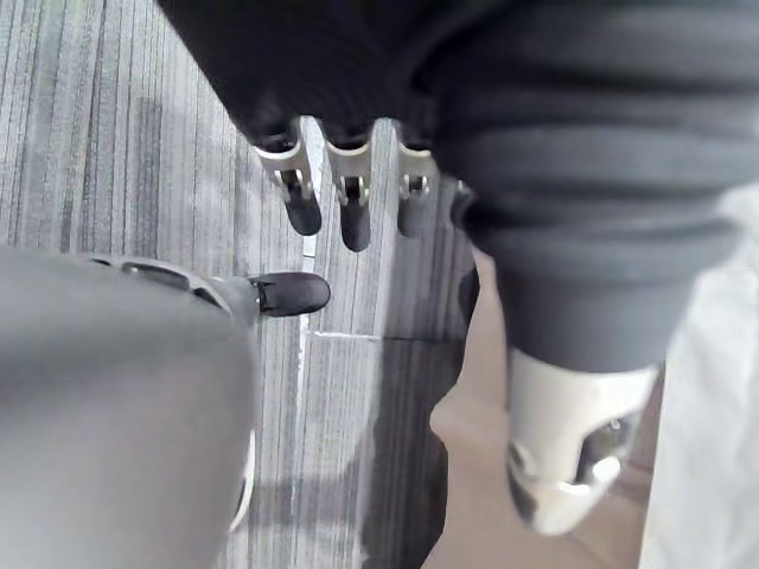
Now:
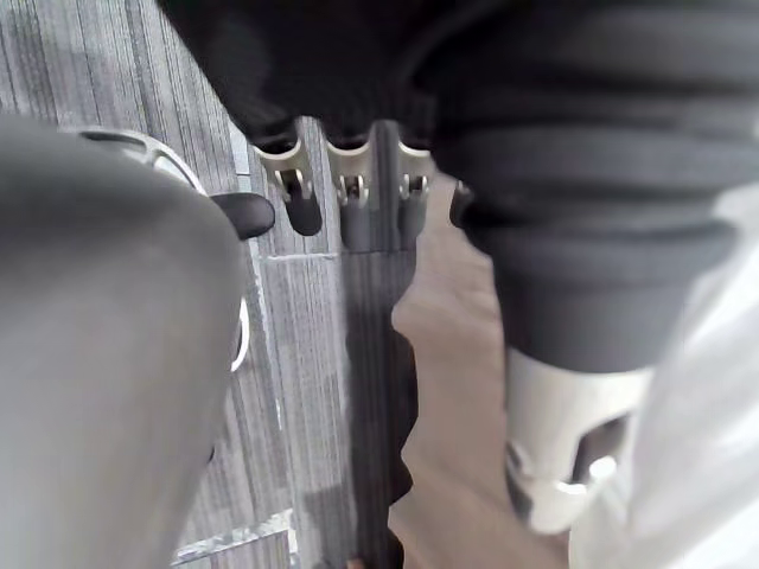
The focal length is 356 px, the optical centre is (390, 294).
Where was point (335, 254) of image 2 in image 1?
[378, 337]
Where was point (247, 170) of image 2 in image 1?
[312, 251]
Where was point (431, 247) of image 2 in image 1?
[481, 353]
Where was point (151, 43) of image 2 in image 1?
hidden
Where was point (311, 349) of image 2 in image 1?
[338, 430]
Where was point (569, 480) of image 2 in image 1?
on the gripper
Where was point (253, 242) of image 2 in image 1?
[304, 317]
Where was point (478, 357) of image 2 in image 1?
hidden
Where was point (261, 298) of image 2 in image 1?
[300, 372]
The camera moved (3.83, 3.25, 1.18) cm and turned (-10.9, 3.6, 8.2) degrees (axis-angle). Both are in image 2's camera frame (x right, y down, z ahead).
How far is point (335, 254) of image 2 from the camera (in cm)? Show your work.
Same point in image 1: (378, 337)
Lens distortion: small
Corrected for the turn = (378, 337) rotated by (10.9, -3.6, -8.2) degrees = (357, 272)
Shift in x = 357 - 335 = 22 px
Pixels from centre = 357 - 390 = -33 px
Depth = (focal length * move right - pixels from centre * move ahead) / shift = (356 * 3.83 - (-33) * 1.18) / 22 = (1363.48 - (-38.94)) / 22 = 1402.42 / 22 = 63.7 cm
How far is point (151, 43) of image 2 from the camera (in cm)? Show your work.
Same point in image 1: hidden, so can't triangulate
Depth by eye ≈ 46.8 cm
